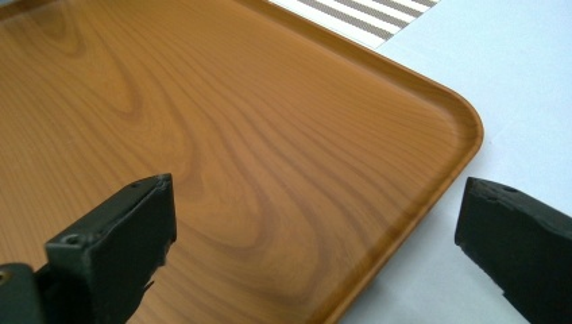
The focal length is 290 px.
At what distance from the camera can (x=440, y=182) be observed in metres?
0.15

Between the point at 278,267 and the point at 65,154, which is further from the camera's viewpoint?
the point at 65,154

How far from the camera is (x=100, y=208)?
67mm

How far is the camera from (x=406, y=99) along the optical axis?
0.18 m

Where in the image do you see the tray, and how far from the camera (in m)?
(201, 122), 0.183 m

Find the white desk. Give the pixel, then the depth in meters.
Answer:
[513,81], 0.194 meters

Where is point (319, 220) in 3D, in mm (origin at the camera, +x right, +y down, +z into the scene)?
(16, 28, 141)

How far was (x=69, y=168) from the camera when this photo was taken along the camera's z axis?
168mm

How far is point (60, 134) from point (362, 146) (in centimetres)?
18.7

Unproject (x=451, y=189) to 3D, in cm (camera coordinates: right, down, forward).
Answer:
(8.4, 1.4, 14.8)

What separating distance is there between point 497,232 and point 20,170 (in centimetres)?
22.9

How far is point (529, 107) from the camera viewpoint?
180mm

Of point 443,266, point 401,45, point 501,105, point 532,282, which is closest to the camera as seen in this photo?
point 532,282

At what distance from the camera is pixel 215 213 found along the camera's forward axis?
5.75 inches

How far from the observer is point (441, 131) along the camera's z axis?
16.7 centimetres

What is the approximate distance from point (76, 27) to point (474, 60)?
1.078 ft

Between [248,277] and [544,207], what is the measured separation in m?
0.10

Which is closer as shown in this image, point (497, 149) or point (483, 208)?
point (483, 208)

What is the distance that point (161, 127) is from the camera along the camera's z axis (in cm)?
18.2
